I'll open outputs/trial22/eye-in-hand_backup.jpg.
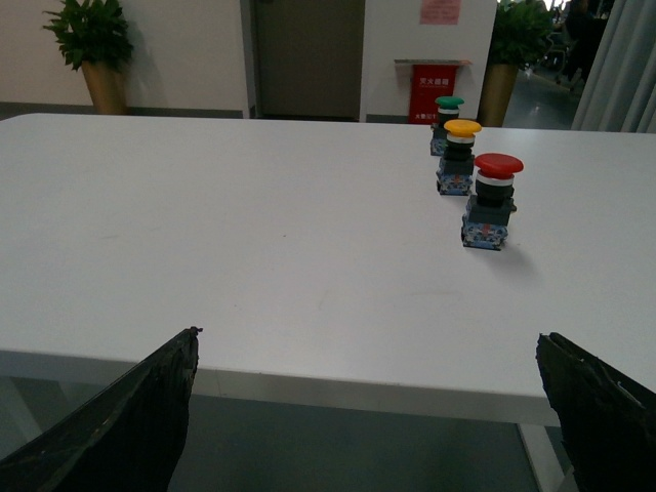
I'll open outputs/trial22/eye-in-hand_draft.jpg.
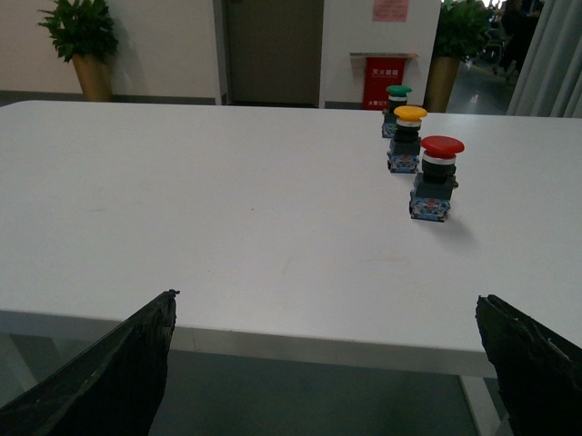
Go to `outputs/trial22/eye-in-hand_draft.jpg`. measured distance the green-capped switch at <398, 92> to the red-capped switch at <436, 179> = 26.7 centimeters
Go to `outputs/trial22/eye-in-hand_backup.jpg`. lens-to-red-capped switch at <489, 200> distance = 33.0 centimeters
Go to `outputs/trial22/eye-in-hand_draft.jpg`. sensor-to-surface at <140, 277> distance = 28.5 centimeters
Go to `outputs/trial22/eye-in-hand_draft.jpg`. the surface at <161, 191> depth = 41.1 centimeters
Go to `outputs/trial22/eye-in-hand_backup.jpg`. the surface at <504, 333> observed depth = 26.7 centimeters
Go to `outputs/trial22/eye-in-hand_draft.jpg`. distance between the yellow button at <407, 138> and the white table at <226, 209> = 23.3 centimeters
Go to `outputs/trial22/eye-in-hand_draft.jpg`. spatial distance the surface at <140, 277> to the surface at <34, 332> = 8.1 centimeters
